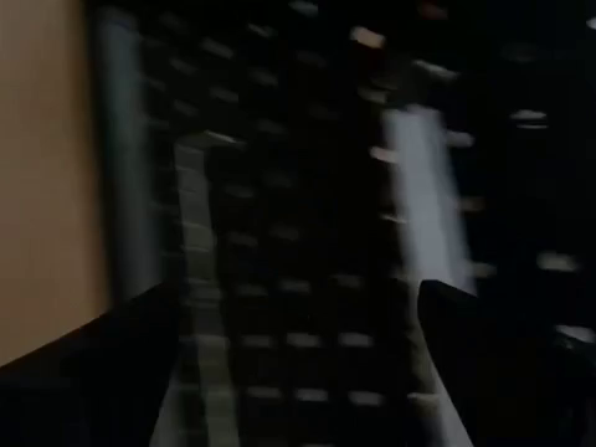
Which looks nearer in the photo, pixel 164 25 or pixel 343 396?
pixel 343 396

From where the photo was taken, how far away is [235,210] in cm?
26.9

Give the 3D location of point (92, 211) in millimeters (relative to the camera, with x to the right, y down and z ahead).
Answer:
(-155, -9, 291)

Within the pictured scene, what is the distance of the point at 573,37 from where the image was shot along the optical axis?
0.613 feet

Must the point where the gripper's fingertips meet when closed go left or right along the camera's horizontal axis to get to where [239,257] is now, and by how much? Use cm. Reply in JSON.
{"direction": "left", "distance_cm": 4.0}

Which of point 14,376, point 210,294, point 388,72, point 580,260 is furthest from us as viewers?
point 210,294

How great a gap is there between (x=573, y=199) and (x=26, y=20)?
1.154 feet

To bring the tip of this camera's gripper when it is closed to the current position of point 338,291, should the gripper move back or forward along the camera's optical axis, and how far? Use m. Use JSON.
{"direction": "forward", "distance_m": 0.126}

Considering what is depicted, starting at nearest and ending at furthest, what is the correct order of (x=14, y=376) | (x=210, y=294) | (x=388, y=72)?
(x=14, y=376) < (x=388, y=72) < (x=210, y=294)

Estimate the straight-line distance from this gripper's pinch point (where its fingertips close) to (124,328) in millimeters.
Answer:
49

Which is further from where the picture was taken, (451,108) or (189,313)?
(189,313)

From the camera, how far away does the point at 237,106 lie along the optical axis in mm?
268

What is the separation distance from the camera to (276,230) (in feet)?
0.84

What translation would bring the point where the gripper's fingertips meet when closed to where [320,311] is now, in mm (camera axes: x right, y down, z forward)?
(13, 33, 132)

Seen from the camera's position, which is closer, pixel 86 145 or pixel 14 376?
pixel 14 376

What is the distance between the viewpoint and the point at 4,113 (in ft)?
0.81

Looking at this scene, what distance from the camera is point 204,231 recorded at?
0.922 feet

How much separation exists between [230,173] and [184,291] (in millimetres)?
93

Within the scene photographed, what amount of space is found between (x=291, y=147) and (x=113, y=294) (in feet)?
0.57

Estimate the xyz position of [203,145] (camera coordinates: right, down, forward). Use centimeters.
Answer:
(-6.8, -5.5, 28.2)

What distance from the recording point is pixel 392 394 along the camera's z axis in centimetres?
22.2

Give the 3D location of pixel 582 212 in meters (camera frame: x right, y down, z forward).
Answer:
(0.123, -0.005, 0.186)

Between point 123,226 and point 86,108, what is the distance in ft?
0.32

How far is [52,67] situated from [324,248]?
9.44 inches

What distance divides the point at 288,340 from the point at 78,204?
0.18 m

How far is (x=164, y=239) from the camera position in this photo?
0.30 metres

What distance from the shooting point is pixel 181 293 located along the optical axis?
29.0 centimetres
